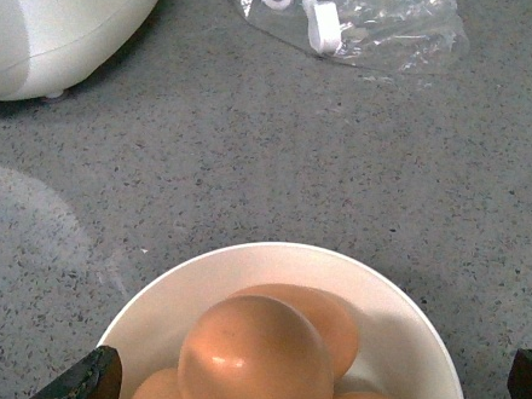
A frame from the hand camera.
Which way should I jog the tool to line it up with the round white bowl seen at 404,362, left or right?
right
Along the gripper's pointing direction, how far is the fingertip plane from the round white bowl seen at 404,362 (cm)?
5.0
